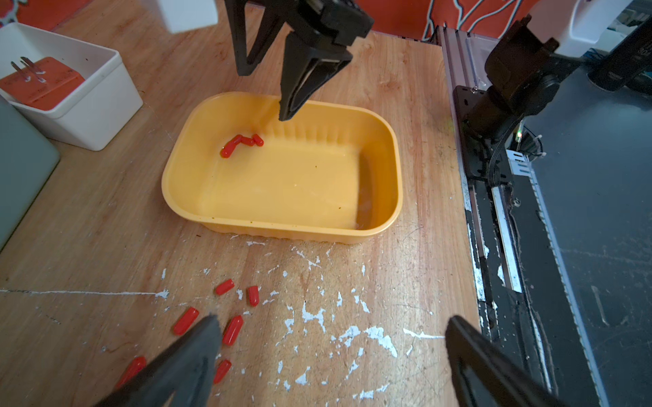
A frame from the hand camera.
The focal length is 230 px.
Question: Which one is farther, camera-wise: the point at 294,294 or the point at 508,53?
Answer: The point at 508,53

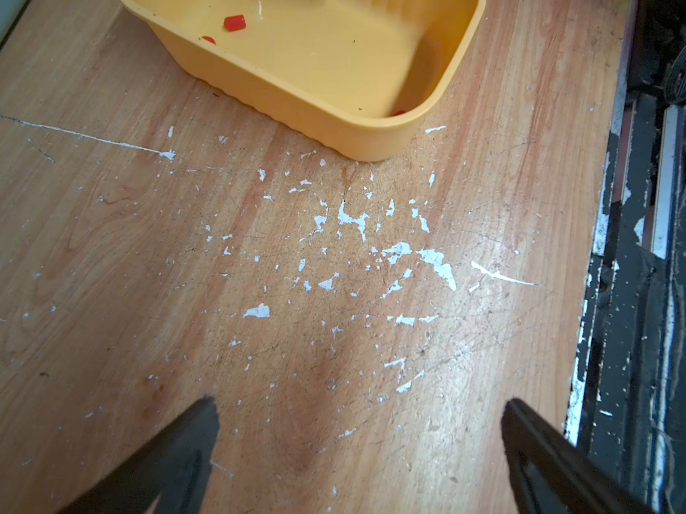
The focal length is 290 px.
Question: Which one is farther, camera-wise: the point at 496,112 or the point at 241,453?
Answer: The point at 496,112

